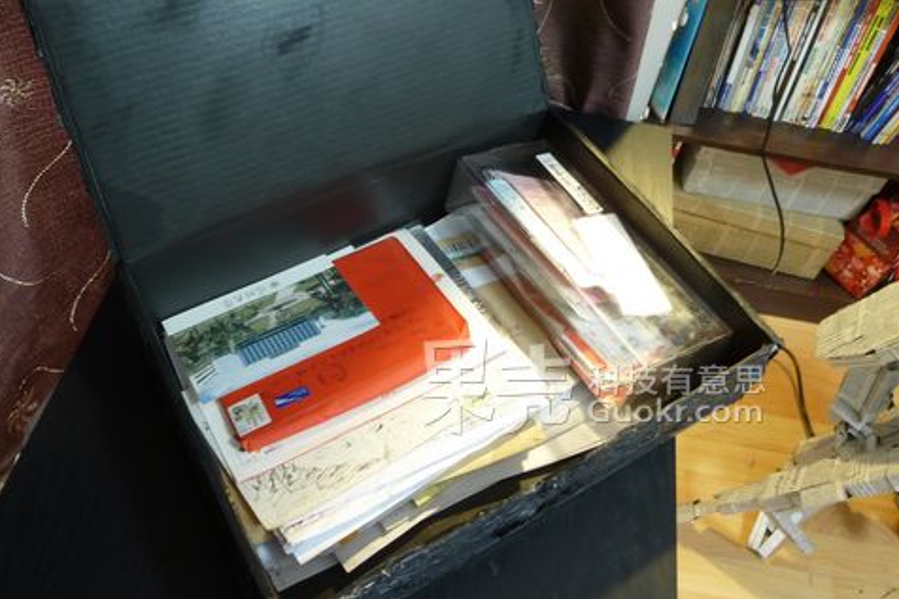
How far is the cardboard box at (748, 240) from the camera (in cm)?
181.3
